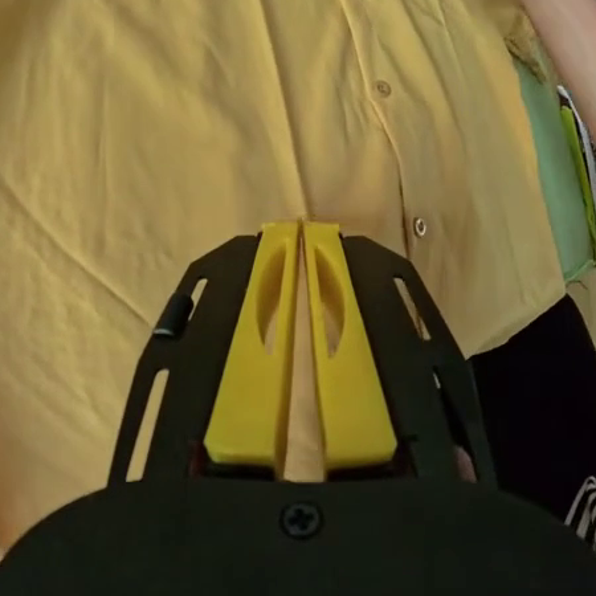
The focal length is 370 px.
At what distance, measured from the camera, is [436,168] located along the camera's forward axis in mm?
256

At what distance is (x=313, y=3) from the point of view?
196 millimetres

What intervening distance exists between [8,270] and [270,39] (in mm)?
177

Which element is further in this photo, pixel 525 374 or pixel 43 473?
pixel 525 374

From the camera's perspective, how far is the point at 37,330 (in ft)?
0.386

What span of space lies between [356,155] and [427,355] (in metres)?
0.164

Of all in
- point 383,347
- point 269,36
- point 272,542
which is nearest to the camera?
point 272,542

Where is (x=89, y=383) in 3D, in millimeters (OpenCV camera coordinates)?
(-80, 35, 131)

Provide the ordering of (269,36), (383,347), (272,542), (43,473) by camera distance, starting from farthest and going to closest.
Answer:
(269,36) > (43,473) > (383,347) > (272,542)

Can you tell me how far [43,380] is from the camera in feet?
0.391

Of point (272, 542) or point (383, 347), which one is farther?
point (383, 347)

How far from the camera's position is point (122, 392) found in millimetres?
138

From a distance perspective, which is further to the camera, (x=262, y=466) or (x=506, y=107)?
(x=506, y=107)

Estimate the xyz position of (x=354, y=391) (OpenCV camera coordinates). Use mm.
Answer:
(11, 19, 76)

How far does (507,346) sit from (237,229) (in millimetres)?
314

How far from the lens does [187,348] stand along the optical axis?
82 millimetres

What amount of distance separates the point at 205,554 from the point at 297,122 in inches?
7.62

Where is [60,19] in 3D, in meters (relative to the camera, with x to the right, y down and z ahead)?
(-0.109, -0.119, 0.114)

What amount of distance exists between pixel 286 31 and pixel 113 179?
139 millimetres

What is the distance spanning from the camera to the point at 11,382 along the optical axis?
11.1 cm

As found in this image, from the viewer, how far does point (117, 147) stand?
13.4 cm

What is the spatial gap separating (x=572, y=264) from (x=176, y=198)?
21.56 inches

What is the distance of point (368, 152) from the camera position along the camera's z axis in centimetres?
21.7
